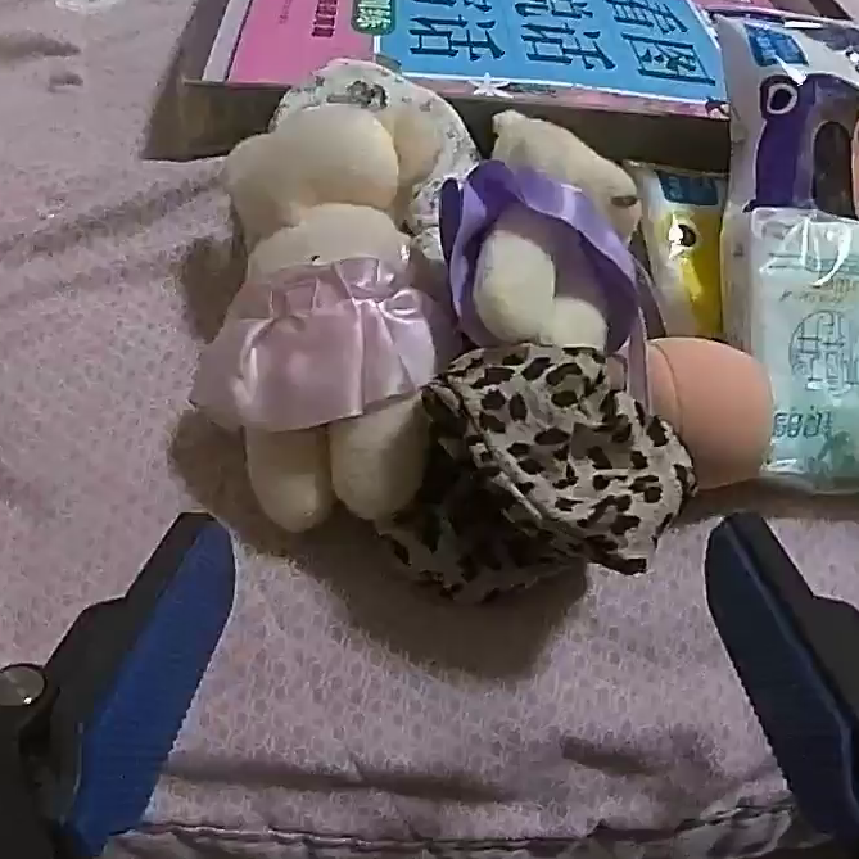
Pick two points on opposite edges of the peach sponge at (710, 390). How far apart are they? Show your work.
Real size ≈ 4.0 cm
Endpoints: (697, 337), (734, 484)
Size in pixels = √((734 - 697)² + (484 - 337)²) = 152 px
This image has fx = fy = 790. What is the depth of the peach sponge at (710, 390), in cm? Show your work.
Depth = focal length × real size / size in pixels = 790 × 4.0 / 152 = 20.8 cm
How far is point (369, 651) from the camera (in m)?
0.176
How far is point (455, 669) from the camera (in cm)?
17.6
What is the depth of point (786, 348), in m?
0.209
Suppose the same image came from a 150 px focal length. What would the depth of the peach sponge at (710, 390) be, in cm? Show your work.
Depth = focal length × real size / size in pixels = 150 × 4.0 / 152 = 3.9 cm
